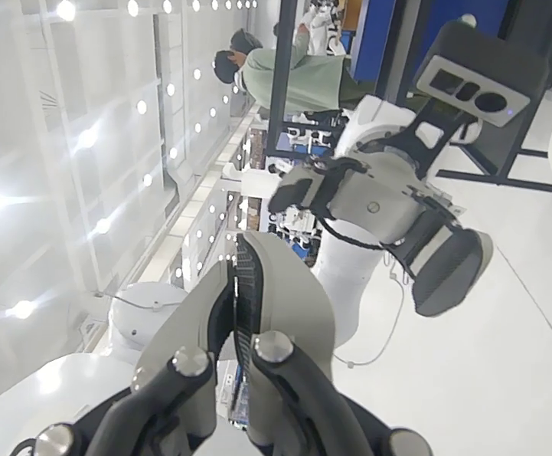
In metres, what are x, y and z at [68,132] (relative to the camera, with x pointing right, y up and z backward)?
(-2.471, 1.173, -4.209)

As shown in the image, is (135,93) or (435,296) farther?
(135,93)

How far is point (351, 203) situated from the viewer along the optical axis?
0.275 m

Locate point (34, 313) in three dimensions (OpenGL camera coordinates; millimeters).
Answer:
(-2910, -1035, -4016)

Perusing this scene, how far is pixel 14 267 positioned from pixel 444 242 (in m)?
4.575

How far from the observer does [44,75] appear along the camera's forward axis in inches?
148.79

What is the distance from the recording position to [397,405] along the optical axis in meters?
2.331

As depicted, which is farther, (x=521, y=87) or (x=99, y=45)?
(x=99, y=45)

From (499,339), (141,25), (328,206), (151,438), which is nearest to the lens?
(151,438)

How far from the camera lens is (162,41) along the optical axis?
5.934 m

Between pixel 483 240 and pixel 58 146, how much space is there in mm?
4812

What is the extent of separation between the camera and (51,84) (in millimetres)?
3879

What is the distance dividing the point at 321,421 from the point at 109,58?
562.0 cm

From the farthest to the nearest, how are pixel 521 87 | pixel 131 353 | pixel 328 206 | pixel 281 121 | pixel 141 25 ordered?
pixel 141 25, pixel 281 121, pixel 131 353, pixel 328 206, pixel 521 87

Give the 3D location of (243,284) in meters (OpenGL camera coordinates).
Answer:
(-0.009, -0.018, -0.115)

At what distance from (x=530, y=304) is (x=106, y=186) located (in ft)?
16.314

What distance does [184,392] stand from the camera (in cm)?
7.6

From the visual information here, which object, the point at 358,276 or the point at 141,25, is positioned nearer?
the point at 358,276

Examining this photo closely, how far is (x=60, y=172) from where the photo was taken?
4.152 m

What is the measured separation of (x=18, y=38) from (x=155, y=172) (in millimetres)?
2973

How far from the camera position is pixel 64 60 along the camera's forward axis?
404.1 cm

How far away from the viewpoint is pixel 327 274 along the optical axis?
43.0 centimetres

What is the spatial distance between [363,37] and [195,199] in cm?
591.7
